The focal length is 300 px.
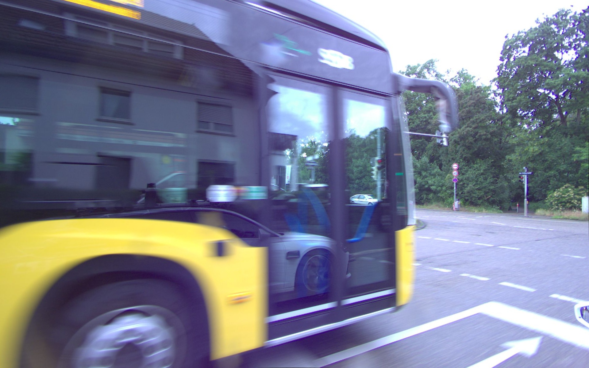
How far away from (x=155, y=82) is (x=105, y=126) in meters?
0.39

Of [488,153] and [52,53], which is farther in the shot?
[488,153]

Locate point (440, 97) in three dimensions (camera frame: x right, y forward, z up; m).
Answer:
(1.45, 3.05, 0.86)

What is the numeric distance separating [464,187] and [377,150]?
110ft

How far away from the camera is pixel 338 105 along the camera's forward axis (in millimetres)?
3374

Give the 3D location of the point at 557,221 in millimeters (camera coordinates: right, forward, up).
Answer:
(12593, 14609, -1660)

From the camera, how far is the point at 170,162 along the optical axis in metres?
4.30

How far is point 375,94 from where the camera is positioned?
284 centimetres

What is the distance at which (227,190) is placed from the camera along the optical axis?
210 centimetres

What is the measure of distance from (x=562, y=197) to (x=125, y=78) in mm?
32236

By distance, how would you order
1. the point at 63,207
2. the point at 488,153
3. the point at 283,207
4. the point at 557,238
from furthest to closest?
the point at 488,153 → the point at 557,238 → the point at 283,207 → the point at 63,207

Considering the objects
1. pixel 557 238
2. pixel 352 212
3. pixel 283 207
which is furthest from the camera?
pixel 557 238

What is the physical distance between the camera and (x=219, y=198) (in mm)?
2053

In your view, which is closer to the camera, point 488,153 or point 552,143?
point 552,143

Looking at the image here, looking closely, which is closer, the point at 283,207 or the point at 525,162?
the point at 283,207

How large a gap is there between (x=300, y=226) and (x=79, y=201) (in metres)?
2.20

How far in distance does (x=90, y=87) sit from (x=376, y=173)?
229cm

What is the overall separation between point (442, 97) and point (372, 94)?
77 centimetres

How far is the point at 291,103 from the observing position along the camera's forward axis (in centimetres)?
434

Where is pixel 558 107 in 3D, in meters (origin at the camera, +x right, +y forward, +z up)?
(23.22, 26.79, 6.69)

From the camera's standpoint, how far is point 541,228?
40.1 ft

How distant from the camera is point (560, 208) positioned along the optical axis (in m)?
20.7

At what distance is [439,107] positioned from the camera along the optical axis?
3.08 metres
